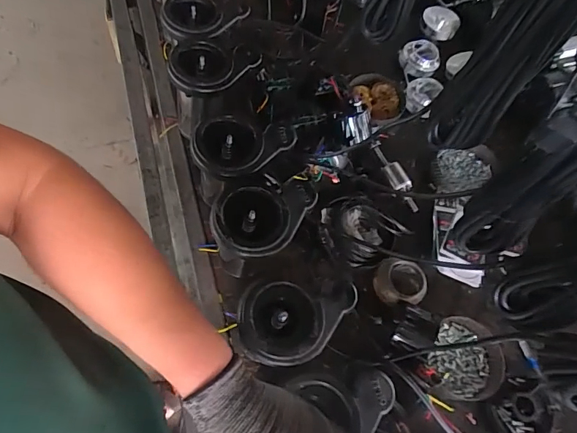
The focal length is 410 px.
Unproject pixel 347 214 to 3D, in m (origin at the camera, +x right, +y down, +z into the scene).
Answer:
(0.109, -0.003, 0.787)

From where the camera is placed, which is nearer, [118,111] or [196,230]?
[196,230]

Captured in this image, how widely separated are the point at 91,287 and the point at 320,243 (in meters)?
0.492

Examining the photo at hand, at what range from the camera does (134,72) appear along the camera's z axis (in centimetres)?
92.6

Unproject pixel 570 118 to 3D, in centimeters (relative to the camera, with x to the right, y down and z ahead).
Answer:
(19.6, -6.9, 30.3)

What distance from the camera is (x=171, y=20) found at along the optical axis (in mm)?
759

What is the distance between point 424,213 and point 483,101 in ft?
1.399

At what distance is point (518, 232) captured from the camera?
1.497 feet

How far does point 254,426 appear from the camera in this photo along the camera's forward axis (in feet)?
1.073

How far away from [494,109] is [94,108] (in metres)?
1.968

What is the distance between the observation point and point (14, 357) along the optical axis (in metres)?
0.265

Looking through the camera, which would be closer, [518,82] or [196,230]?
[518,82]

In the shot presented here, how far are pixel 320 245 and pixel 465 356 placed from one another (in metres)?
0.319

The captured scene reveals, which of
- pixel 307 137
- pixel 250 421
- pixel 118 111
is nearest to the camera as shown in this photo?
pixel 250 421

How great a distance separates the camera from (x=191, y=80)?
0.693 m

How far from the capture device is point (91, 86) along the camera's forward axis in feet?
6.402

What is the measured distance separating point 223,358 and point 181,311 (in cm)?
5.3

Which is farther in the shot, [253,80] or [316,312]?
[253,80]

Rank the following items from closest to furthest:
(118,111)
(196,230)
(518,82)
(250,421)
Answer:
(250,421)
(518,82)
(196,230)
(118,111)

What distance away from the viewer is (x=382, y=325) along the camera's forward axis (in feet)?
2.461

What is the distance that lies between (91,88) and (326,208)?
167.9cm

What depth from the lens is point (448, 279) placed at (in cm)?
80.4

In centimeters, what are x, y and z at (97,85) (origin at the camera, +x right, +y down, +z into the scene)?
(-93.0, -63.5, 194.1)
